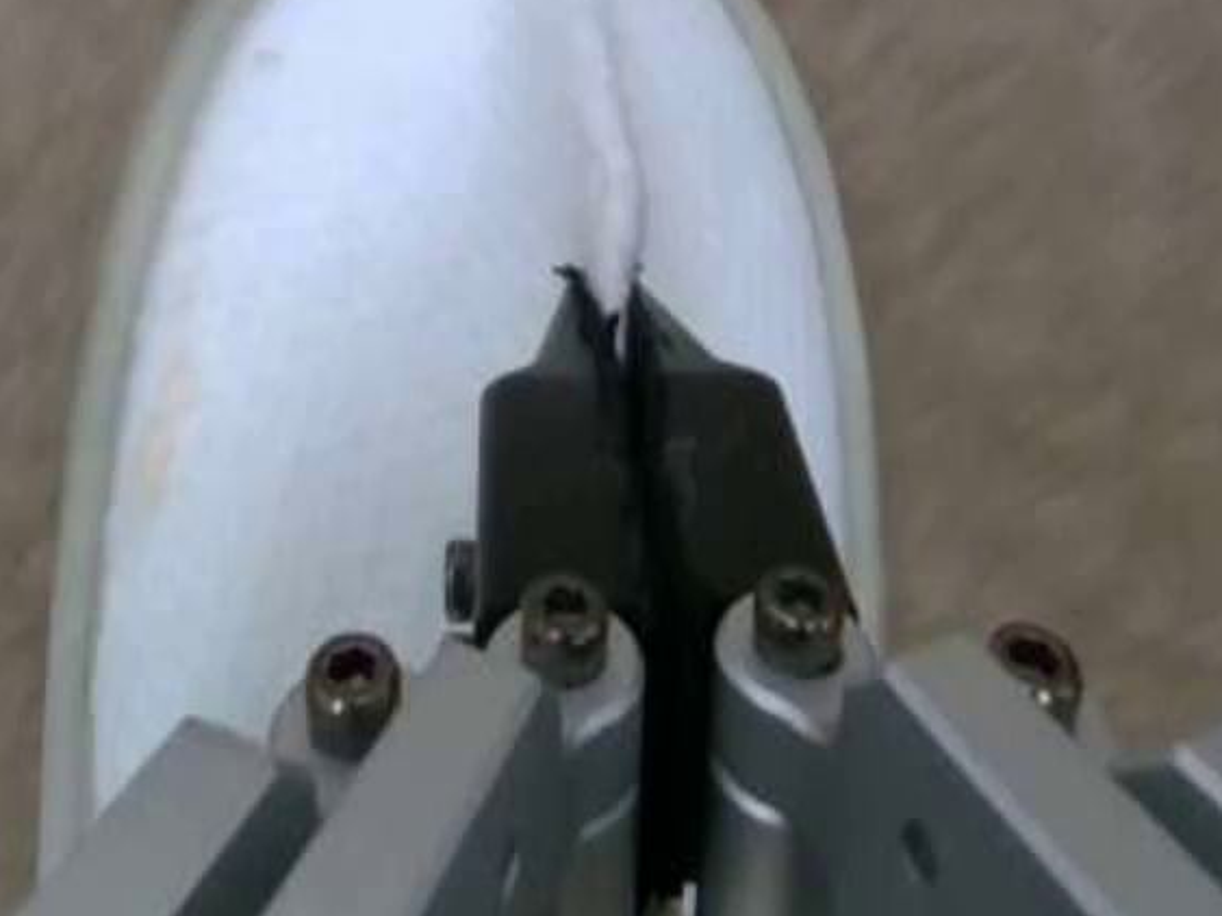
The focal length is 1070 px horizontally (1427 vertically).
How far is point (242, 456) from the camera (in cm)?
15.1
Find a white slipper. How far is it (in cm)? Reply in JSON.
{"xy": [406, 218], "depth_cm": 15.7}
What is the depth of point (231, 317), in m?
0.16
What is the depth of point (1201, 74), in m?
0.22
